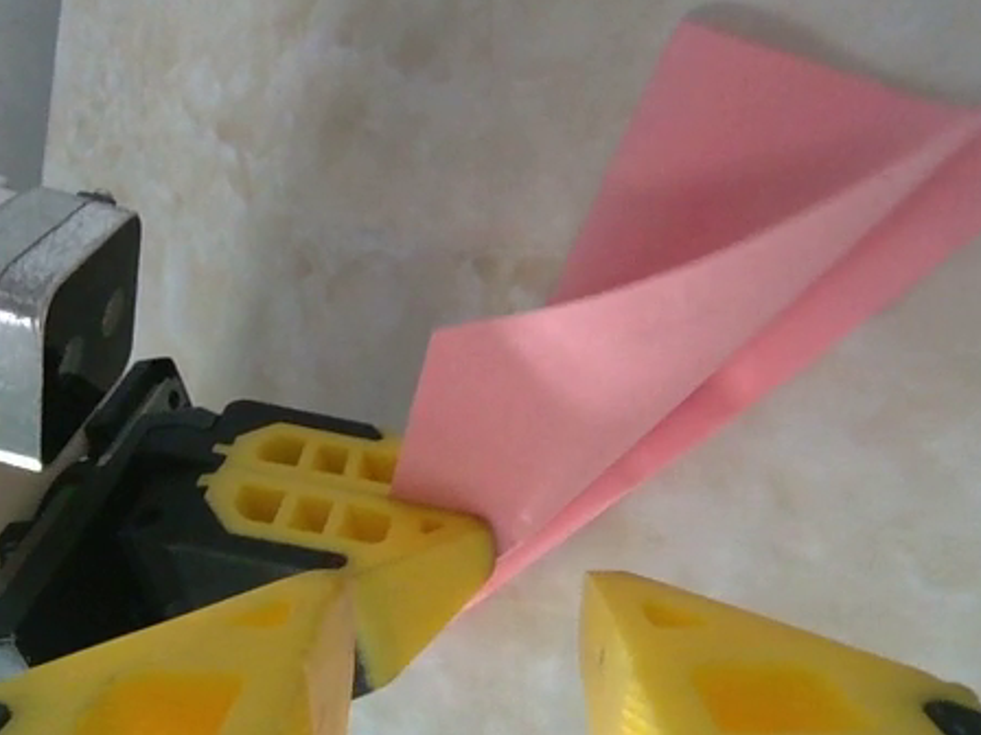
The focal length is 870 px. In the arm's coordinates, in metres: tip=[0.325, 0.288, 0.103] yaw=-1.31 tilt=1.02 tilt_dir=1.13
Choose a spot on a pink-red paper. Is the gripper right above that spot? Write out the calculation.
Pink-red paper: pixel (780, 193)
Where the gripper would land: (869, 531)
Error right in the picture ≈ -0.012 m
Error up in the picture ≈ 0.062 m
Picture right, in the arm's axes = (cos(yaw), sin(yaw)) = (cos(-1.31), sin(-1.31)) = (0.258, -0.966)
Picture up, in the arm's axes = (-sin(yaw), cos(yaw)) = (0.966, 0.258)
Move = error right * picture right + error up * picture up = -0.012 * (0.258, -0.966) + 0.062 * (0.966, 0.258) = (0.057, 0.028) m
Goal = tip + move = (0.325, 0.288) + (0.057, 0.028) = (0.382, 0.316) m
Distance to move = sqrt(0.057^2 + 0.028^2) = 0.064 m
Lined up (within 0.02 m)? 0.064 >= 0.02, so no
